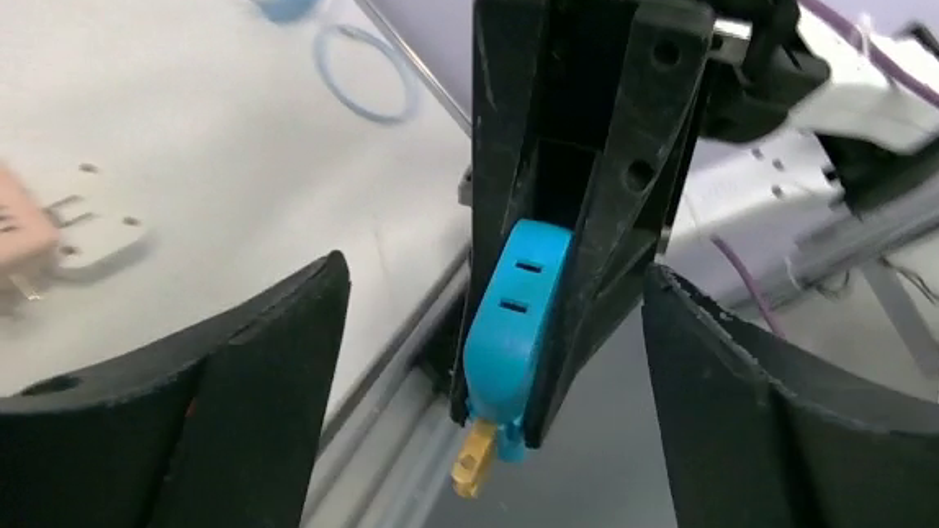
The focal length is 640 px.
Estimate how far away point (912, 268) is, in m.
0.75
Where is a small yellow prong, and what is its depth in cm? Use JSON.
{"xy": [476, 458], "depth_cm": 17.4}
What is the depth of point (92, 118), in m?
0.43
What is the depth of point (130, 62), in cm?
47.4
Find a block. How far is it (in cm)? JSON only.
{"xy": [521, 317], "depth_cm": 17.2}
